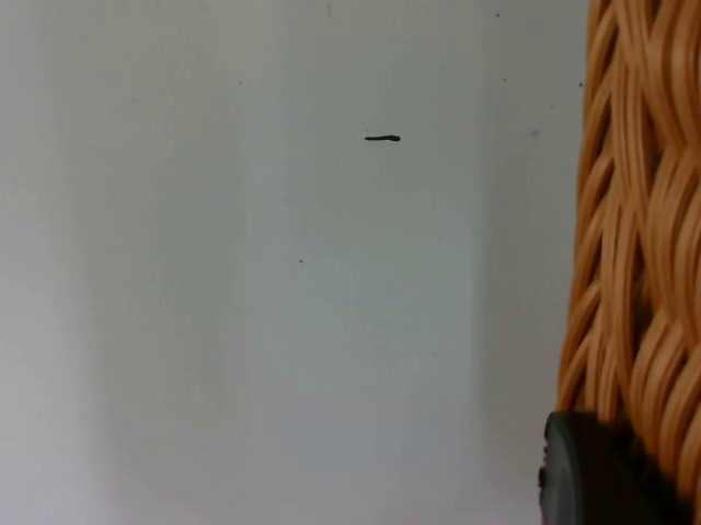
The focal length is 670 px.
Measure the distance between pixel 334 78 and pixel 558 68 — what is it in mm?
96

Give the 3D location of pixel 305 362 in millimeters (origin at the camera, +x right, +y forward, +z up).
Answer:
(-20, 265, -35)

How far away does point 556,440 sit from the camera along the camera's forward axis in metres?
0.129

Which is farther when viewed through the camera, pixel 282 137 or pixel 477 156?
pixel 477 156

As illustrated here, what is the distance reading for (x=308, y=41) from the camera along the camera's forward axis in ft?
0.788

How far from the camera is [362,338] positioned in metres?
0.271

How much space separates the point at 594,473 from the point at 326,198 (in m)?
0.159

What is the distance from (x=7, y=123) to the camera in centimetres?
21.4

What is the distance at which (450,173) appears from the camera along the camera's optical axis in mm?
269

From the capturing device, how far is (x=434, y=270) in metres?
0.275

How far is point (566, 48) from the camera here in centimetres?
27.5

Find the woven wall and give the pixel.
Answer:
[646, 219]

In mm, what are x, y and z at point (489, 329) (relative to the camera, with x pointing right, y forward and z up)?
(58, 291, -24)

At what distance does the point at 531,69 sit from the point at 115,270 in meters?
0.178

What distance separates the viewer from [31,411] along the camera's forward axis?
0.235 m

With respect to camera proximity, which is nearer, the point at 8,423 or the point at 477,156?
the point at 8,423

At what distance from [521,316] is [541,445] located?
0.214ft

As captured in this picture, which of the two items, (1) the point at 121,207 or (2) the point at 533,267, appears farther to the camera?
(2) the point at 533,267
